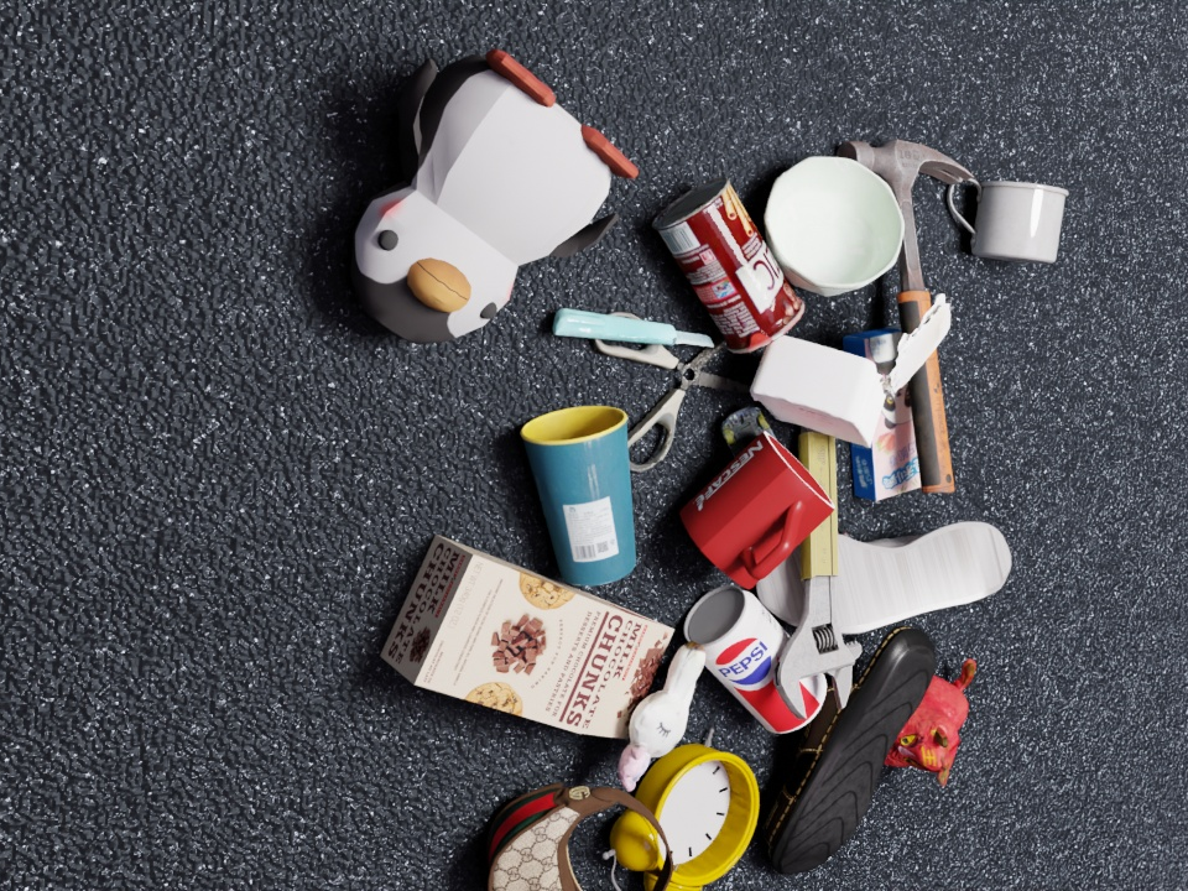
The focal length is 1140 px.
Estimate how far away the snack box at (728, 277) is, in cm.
89.6
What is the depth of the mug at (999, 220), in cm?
108.1
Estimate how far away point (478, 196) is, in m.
0.683
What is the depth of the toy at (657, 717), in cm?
90.2
